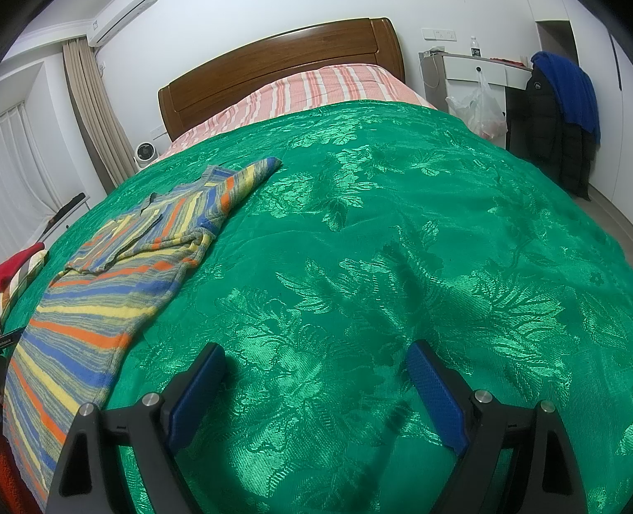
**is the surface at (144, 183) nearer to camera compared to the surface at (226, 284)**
No.

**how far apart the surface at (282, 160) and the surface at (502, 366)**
0.337 m.

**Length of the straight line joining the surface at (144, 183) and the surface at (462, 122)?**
0.960 m.

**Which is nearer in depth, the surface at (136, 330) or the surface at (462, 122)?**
The surface at (136, 330).

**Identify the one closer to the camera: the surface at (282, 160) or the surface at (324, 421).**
The surface at (324, 421).

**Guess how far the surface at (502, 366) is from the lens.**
0.077 m.

